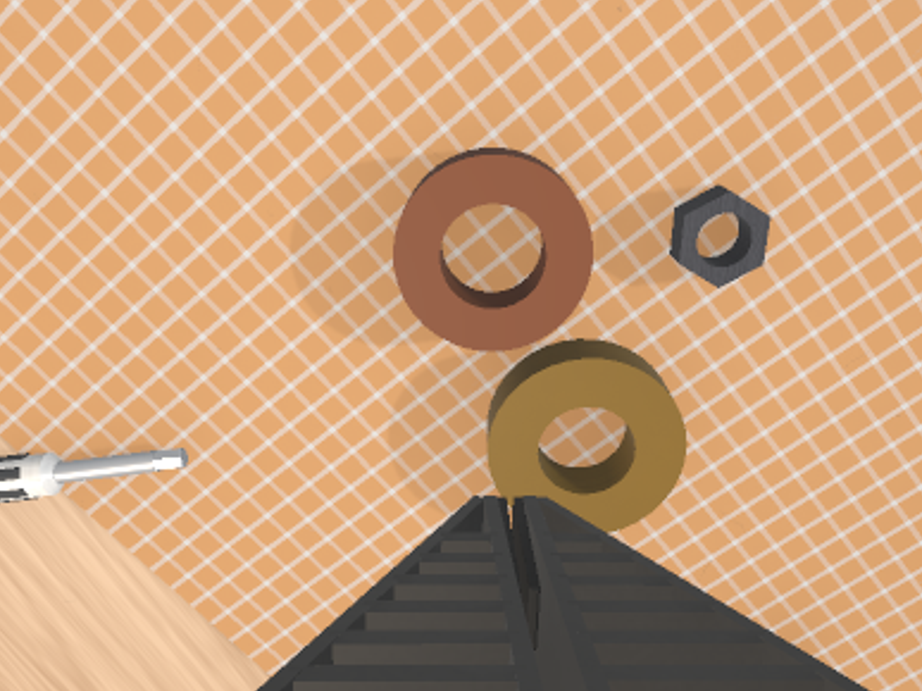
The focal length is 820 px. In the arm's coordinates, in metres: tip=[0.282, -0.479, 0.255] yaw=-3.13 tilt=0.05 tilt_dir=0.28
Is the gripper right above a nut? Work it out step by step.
Nut: pixel (742, 246)
Going straight down, the gripper lands at: (489, 243)
Error right in the picture ~ 0.078 m
Error up in the picture ~ 0.003 m
Picture right, in the arm's axes = (cos(yaw), sin(yaw)) = (cos(-3.13), sin(-3.13)) = (-1.000, -0.012)
Picture up, in the arm's axes = (-sin(yaw), cos(yaw)) = (0.012, -1.000)
Move = error right * picture right + error up * picture up = 0.078 * (-1.000, -0.012) + 0.003 * (0.012, -1.000) = (-0.078, -0.004) m
Goal = tip + move = (0.282, -0.479) + (-0.078, -0.004) = (0.204, -0.483) m
Distance to move = sqrt((-0.078)**2 + (-0.004)**2) = 0.078 m
Lined up (within 0.02 m)? 0.078 >= 0.02, so no
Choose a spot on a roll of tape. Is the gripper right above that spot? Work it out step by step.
Roll of tape: pixel (494, 308)
Going straight down, the gripper lands at: (489, 243)
Error right in the picture ~ 0.001 m
Error up in the picture ~ -0.016 m
Picture right, in the arm's axes = (cos(yaw), sin(yaw)) = (cos(-3.13), sin(-3.13)) = (-1.000, -0.012)
Picture up, in the arm's axes = (-sin(yaw), cos(yaw)) = (0.012, -1.000)
Move = error right * picture right + error up * picture up = 0.001 * (-1.000, -0.012) + (-0.016) * (0.012, -1.000) = (-0.001, 0.016) m
Goal = tip + move = (0.282, -0.479) + (-0.001, 0.016) = (0.281, -0.463) m
Distance to move = sqrt((-0.001)**2 + 0.016**2) = 0.016 m
Lined up (within 0.02 m)? 0.016 < 0.02, so yes
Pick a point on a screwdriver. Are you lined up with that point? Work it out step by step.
Screwdriver: pixel (13, 477)
Going straight down, the gripper lands at: (489, 243)
Error right in the picture ~ -0.162 m
Error up in the picture ~ -0.081 m
Picture right, in the arm's axes = (cos(yaw), sin(yaw)) = (cos(-3.13), sin(-3.13)) = (-1.000, -0.012)
Picture up, in the arm's axes = (-sin(yaw), cos(yaw)) = (0.012, -1.000)
Move = error right * picture right + error up * picture up = -0.162 * (-1.000, -0.012) + (-0.081) * (0.012, -1.000) = (0.161, 0.083) m
Goal = tip + move = (0.282, -0.479) + (0.161, 0.083) = (0.443, -0.396) m
Distance to move = sqrt(0.161**2 + 0.083**2) = 0.181 m
Lined up (within 0.02 m)? 0.181 >= 0.02, so no
